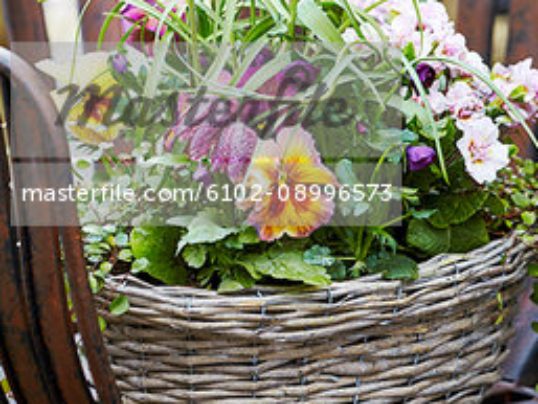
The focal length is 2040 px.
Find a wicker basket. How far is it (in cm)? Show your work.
Location: (312, 354)
Edges: (120, 379), (509, 329)
Apparent size = sqrt((509 - 120)^2 + (379 - 329)^2) = 392 px
Actual size ≈ 24.7 cm
Distance from the camera = focal length * actual size / apparent size = 2040 * 24.7 / 392 = 128.5 cm
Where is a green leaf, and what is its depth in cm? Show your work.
Location: (283, 266)
Edges: (241, 256), (329, 277)
Apparent size = sqrt((329 - 241)^2 + (277 - 256)^2) = 90 px
Actual size ≈ 5.6 cm
Distance from the camera = focal length * actual size / apparent size = 2040 * 5.6 / 90 = 126.9 cm
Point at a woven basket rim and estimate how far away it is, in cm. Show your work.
Location: (335, 285)
Edges: (105, 289), (532, 252)
Apparent size = sqrt((532 - 105)^2 + (289 - 252)^2) = 429 px
Actual size ≈ 27.3 cm
Distance from the camera = focal length * actual size / apparent size = 2040 * 27.3 / 429 = 129.8 cm
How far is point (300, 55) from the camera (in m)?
1.313
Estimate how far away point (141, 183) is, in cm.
132.4
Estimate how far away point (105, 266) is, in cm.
126.4
